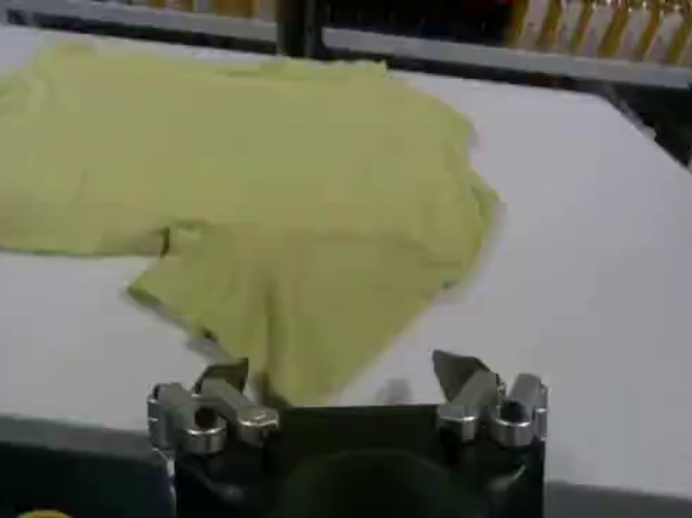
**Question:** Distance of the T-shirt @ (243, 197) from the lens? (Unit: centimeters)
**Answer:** ~33.6 cm.

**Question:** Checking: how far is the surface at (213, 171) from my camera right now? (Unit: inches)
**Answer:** ~14.2 in.

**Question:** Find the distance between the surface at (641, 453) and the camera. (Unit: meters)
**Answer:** ~0.213 m.

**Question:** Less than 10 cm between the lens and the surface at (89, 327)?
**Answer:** Nope.

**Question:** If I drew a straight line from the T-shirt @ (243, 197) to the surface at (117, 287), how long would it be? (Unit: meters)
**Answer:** ~0.115 m.

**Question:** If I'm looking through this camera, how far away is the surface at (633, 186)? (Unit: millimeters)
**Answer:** ~413 mm.

